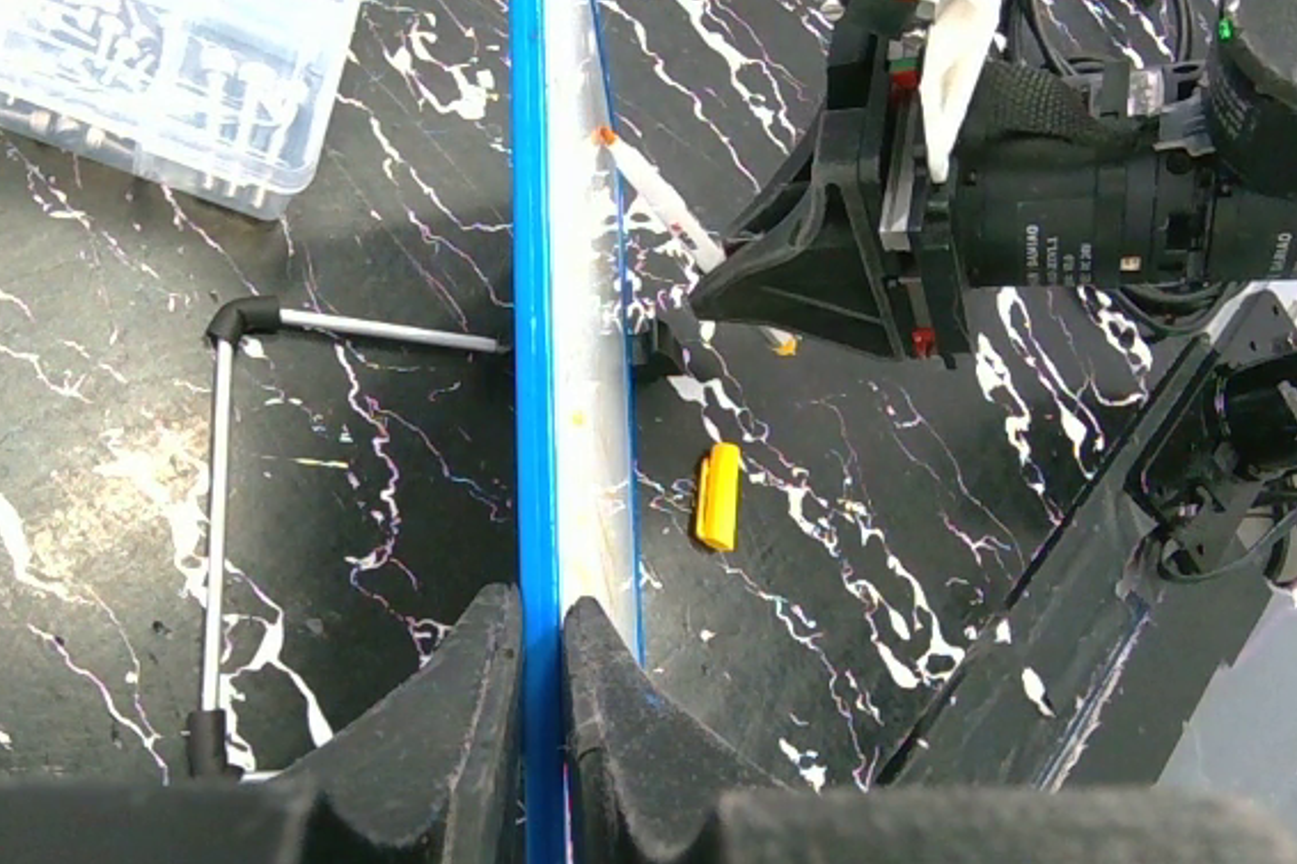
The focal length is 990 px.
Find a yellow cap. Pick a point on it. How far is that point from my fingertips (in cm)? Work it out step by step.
Where the fingertips would meet: at (539, 607), depth ≈ 14.9 cm
Yellow cap: at (718, 500), depth ≈ 38.8 cm
Forward = object depth − fingertip depth = 38.8 − 14.9 = 23.9 cm
Right of the fingertips ≈ 6.6 cm
Down from the fingertips ≈ -1.3 cm
Total distance = √(forward² + right² + down²) = √(23.9² + 6.6² + (-1.3)²) = 24.8 cm
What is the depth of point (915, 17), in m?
0.21
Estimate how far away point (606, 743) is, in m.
0.09
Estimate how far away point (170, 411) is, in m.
0.31
